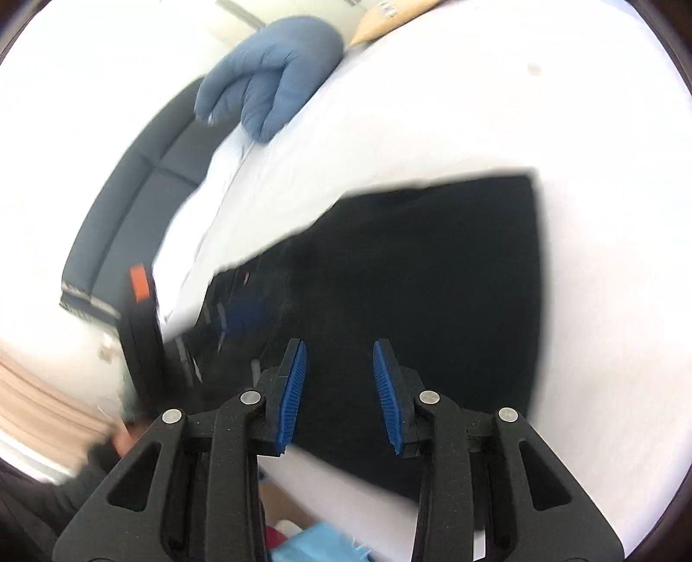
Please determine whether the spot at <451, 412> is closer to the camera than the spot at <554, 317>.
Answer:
Yes
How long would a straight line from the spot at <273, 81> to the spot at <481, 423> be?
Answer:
Approx. 1253 mm
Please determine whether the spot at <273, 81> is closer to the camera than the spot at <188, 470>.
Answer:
No
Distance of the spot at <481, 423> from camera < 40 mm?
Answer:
No
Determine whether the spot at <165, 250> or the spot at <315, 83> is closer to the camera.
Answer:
The spot at <315, 83>
